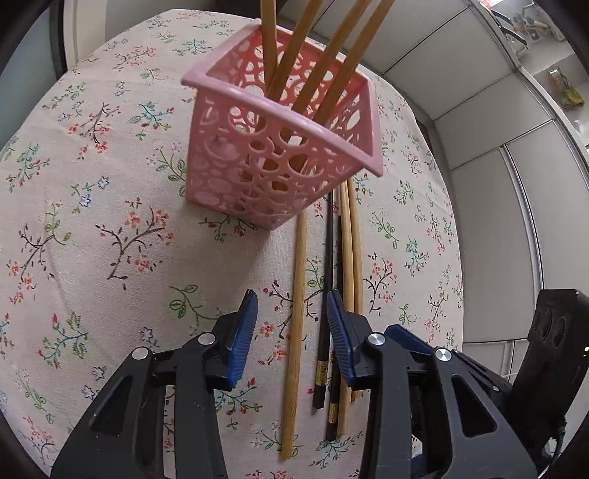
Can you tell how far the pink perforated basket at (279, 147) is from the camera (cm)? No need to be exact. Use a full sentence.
The distance between the lens and the pink perforated basket at (279, 147) is 8 cm.
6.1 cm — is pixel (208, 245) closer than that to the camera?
No.
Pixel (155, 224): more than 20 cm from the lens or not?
No.
